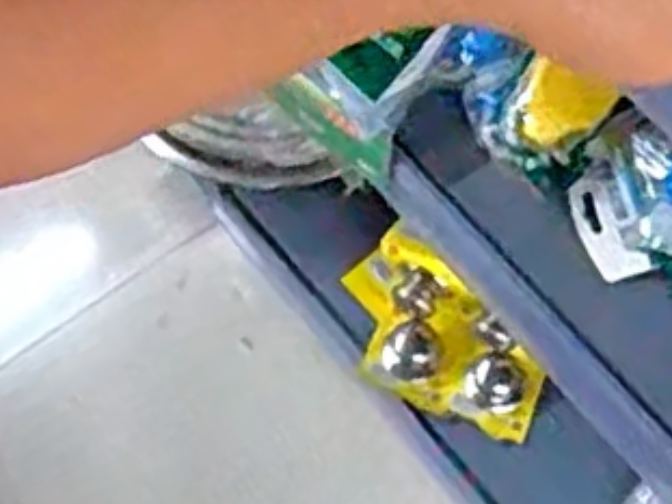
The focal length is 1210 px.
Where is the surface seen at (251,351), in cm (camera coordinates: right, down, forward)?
(-10.3, 12.3, 150.3)

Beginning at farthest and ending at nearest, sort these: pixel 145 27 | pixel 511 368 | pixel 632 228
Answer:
1. pixel 511 368
2. pixel 632 228
3. pixel 145 27

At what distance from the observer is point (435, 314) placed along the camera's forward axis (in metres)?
1.230

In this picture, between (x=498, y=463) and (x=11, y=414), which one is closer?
(x=498, y=463)

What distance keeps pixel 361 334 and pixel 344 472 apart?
0.686ft

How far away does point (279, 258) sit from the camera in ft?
4.298

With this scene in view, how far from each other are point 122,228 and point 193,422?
0.260 m

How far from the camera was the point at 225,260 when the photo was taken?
152.4 centimetres

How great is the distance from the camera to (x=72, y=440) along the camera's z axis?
4.934 ft

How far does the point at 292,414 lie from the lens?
1466mm

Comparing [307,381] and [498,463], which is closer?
[498,463]

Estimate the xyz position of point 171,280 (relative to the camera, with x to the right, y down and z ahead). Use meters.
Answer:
(-0.203, 0.036, 1.530)

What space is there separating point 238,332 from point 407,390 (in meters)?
0.341

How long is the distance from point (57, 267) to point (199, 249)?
0.177 meters

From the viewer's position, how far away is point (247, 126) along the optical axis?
118.7cm

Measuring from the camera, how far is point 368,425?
1415 mm

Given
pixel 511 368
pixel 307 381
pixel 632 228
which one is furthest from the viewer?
pixel 307 381

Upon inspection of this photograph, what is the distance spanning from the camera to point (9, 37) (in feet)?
1.094

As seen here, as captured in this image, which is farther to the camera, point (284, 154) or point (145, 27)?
point (284, 154)

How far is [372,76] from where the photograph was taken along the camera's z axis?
81.7 centimetres

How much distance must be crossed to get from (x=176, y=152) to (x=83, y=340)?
39.9 centimetres

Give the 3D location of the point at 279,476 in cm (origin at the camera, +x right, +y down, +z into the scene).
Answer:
(-6.6, 26.8, 144.2)

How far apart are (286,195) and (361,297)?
0.131 metres
